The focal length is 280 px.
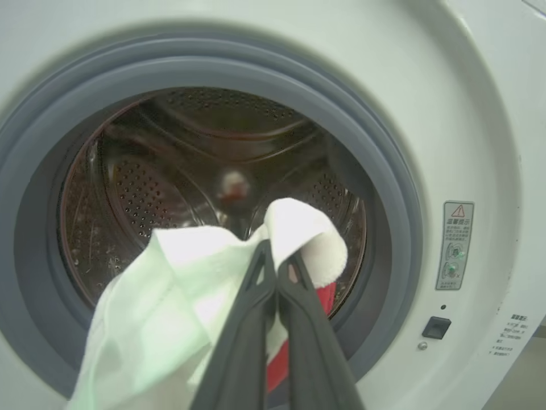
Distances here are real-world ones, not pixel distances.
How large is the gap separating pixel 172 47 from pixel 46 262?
0.212m

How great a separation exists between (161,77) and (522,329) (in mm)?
337

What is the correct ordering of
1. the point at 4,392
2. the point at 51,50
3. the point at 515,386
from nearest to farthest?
the point at 51,50 → the point at 4,392 → the point at 515,386

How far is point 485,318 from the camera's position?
221 mm

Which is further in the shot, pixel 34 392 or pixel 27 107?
pixel 34 392

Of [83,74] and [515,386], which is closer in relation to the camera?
[83,74]

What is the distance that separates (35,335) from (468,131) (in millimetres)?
343

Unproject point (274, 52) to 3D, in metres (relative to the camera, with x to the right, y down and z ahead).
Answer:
(0.001, -0.082, 0.146)

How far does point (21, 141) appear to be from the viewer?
0.145m

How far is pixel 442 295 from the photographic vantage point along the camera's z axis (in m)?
0.222

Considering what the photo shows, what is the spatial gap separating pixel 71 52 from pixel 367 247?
234mm

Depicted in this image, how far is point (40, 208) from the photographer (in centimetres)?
20.2

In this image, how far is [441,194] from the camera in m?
0.189

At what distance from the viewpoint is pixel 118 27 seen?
13.4cm

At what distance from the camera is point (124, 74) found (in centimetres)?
14.1

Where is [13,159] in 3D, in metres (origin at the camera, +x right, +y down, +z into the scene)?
(-0.142, -0.025, 0.149)

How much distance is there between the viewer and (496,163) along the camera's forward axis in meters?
0.179

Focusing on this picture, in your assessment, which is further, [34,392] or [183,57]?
[34,392]

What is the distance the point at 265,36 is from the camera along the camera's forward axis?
5.64 inches

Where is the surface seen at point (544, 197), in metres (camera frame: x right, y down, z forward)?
(0.193, -0.005, 0.182)

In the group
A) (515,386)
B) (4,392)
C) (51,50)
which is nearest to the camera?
(51,50)

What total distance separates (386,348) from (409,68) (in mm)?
219

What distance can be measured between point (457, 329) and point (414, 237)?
0.110 metres
